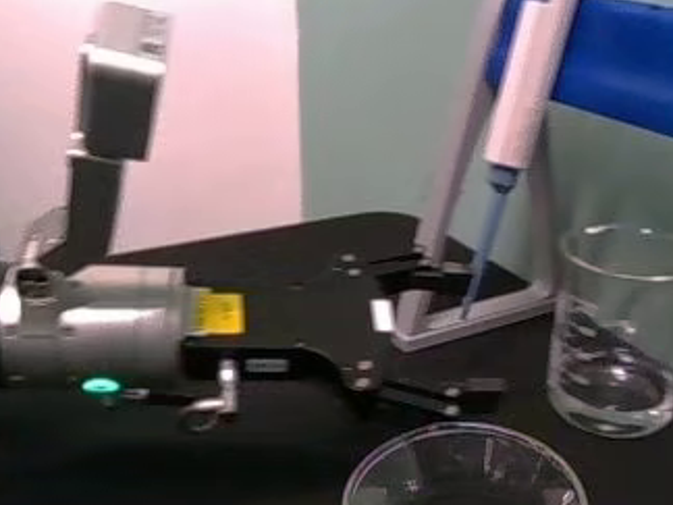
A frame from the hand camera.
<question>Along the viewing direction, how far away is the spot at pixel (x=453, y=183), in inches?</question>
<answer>Roughly 22.5 in from the viewpoint.</answer>
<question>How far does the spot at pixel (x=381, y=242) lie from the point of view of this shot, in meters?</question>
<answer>Maybe 0.815 m.</answer>
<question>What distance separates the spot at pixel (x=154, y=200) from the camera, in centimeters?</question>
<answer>That's 107.9 cm.</answer>
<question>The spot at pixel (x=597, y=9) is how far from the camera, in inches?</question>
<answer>Somewhere near 18.7 in.</answer>
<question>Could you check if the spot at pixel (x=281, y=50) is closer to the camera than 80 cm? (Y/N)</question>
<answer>N</answer>
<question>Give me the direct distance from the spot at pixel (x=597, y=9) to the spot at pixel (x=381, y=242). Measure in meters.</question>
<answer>Around 0.382 m, point to point.</answer>
